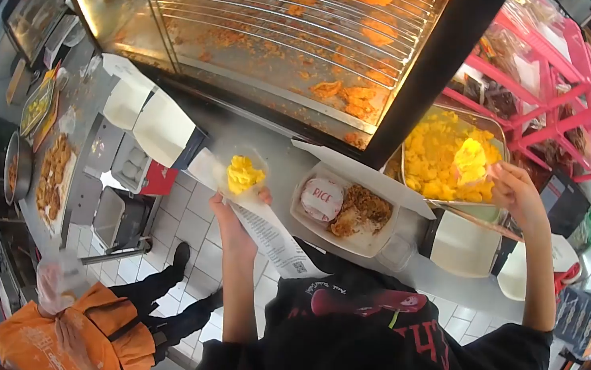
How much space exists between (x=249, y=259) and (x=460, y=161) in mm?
335

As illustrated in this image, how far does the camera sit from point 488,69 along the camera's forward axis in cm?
32.9

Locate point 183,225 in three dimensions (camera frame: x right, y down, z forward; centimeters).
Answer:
(-70.7, 25.4, 141.7)

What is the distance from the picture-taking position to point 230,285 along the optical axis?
342 millimetres

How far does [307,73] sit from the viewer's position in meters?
0.413

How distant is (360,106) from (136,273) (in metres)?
1.878

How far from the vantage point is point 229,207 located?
34.9 centimetres

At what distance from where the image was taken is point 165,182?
4.000 feet

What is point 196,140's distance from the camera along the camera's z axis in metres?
0.514

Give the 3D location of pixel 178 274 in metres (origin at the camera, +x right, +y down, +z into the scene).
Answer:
(-0.757, 0.565, 1.362)

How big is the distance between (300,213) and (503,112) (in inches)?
22.12

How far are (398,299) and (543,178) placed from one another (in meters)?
0.618

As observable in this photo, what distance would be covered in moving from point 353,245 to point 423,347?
0.289 meters

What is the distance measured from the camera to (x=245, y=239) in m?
0.344

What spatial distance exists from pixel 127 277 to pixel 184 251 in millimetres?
667

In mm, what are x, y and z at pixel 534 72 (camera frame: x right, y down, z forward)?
(573, -274, 329)

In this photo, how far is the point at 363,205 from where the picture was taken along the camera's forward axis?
1.599 feet

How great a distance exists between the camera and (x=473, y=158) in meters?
0.266
